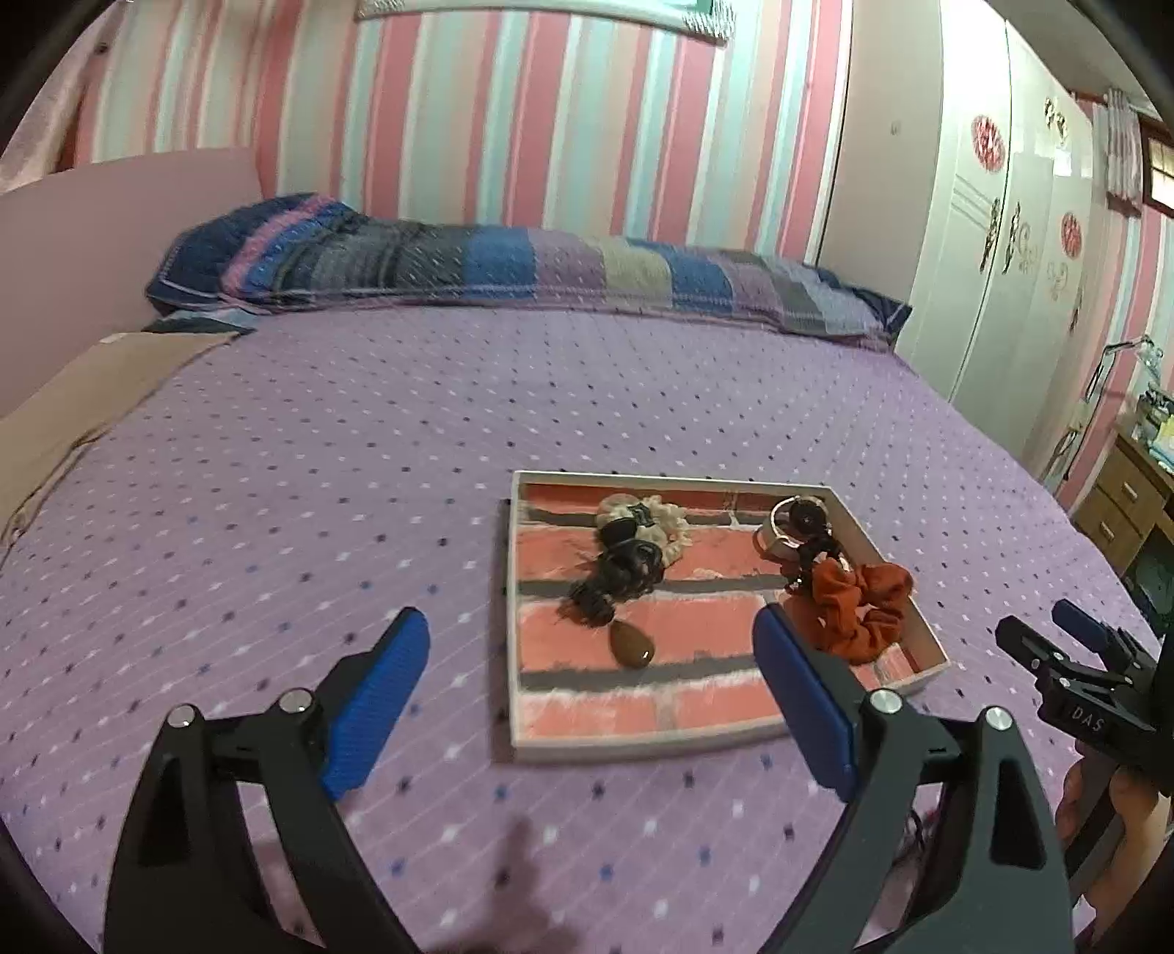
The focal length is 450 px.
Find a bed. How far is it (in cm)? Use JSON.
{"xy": [294, 478], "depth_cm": 39.3}
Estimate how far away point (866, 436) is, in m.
0.635
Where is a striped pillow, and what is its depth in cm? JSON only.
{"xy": [514, 265], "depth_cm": 93.9}
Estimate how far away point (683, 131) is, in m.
1.246
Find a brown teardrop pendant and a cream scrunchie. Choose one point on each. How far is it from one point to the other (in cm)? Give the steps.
Brown teardrop pendant: at (633, 646), depth ≈ 28.3 cm
Cream scrunchie: at (665, 525), depth ≈ 37.6 cm
Offset in the image plane ≈ 8.0 cm
Depth offset = 37.6 - 28.3 = 9.3 cm
Distance = √(offset in the image plane² + depth offset²) = √(8.0² + 9.3²) = 12.3 cm
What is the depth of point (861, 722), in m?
0.064
